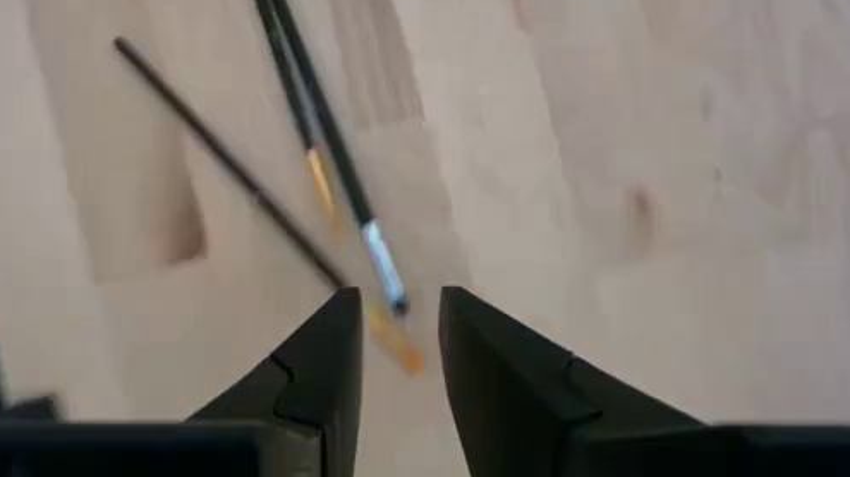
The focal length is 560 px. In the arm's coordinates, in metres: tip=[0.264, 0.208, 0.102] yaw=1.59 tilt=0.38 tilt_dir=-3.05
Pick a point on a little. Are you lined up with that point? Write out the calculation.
Little: pixel (383, 263)
Going straight down, the gripper lands at: (378, 268)
Error right in the picture ≈ 0.002 m
Error up in the picture ≈ 0.002 m
Picture right, in the arm's axes = (cos(yaw), sin(yaw)) = (cos(1.59), sin(1.59)) = (-0.019, 1.000)
Picture up, in the arm's axes = (-sin(yaw), cos(yaw)) = (-1.000, -0.019)
Move = error right * picture right + error up * picture up = 0.002 * (-0.019, 1.000) + 0.002 * (-1.000, -0.019) = (-0.002, 0.002) m
New position = tip + move = (0.264, 0.208) + (-0.002, 0.002) = (0.262, 0.210) m
Length of the move = sqrt((-0.002)^2 + 0.002^2) = 0.003 m
Lined up (within 0.02 m)? 0.003 < 0.02, so yes
